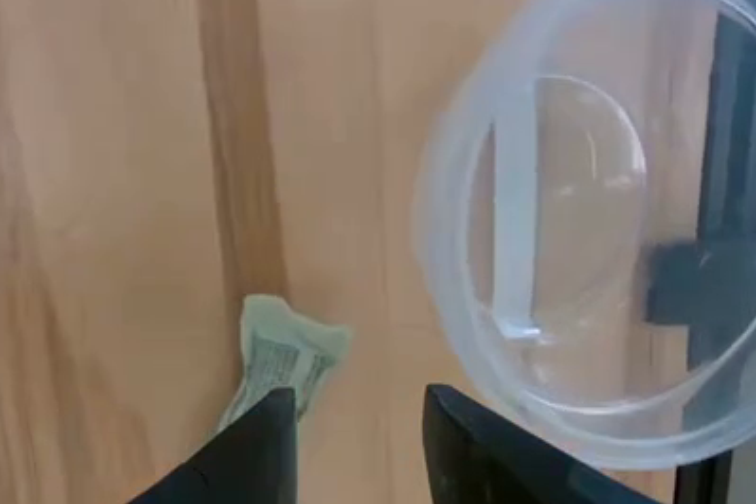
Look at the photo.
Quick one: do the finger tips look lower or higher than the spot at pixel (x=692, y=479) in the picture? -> higher
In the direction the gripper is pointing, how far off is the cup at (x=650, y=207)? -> 81 millimetres
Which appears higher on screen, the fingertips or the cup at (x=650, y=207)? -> the cup at (x=650, y=207)
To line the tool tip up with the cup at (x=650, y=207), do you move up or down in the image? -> up
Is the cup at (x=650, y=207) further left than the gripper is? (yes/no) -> no
